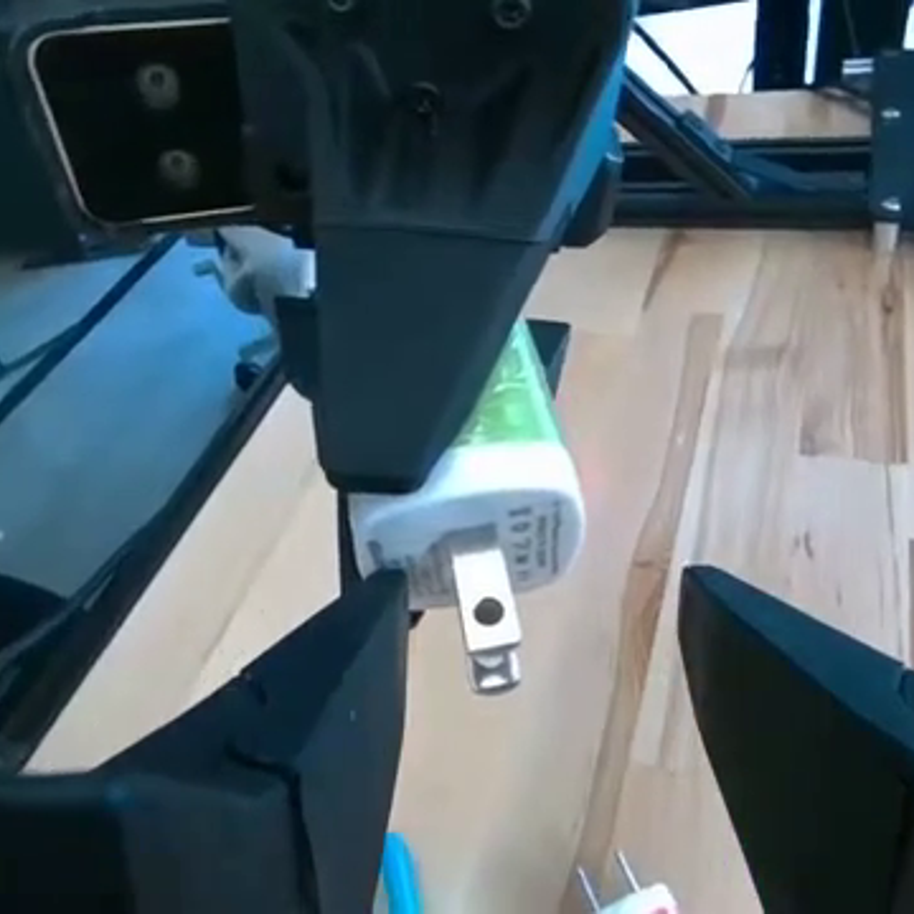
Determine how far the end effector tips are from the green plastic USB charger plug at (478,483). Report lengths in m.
Approximately 0.020m.

